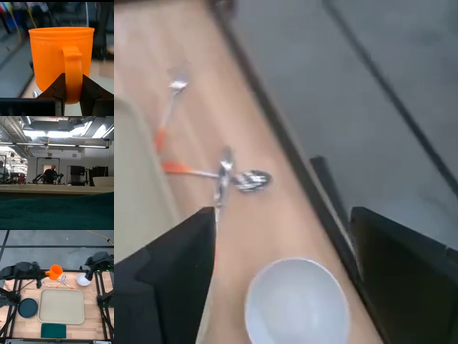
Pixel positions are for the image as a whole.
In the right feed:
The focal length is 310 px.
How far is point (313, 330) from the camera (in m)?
0.454
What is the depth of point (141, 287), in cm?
5.4
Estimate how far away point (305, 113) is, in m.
1.730
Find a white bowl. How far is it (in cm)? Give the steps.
Location: (294, 298)
Edges: (245, 300), (346, 300)
Apparent size = 346 − 245 = 101 px
Physical size ≈ 14.9 cm
Distance from the camera = focal length × physical size / apparent size = 310 × 14.9 / 101 = 45.7 cm
